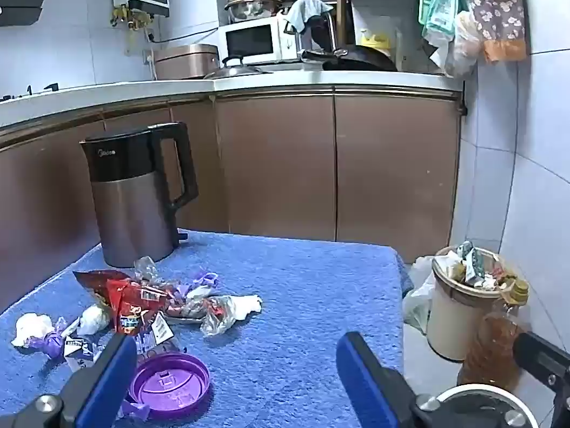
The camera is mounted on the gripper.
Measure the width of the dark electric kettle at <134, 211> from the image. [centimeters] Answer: 19.2 cm
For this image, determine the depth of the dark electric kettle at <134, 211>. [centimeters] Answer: 55.7 cm
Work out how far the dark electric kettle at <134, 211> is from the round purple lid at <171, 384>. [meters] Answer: 0.331 m
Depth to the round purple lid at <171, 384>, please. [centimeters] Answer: 32.0 cm
